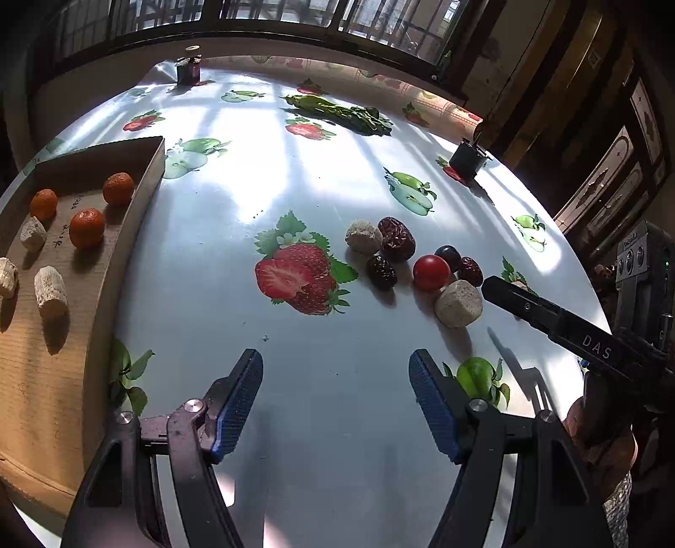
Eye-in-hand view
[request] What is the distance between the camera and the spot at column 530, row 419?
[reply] 6.5 centimeters
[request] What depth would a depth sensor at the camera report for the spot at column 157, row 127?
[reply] 24.7 centimeters
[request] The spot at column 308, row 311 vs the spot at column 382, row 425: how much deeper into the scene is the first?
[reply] 3.0 centimeters
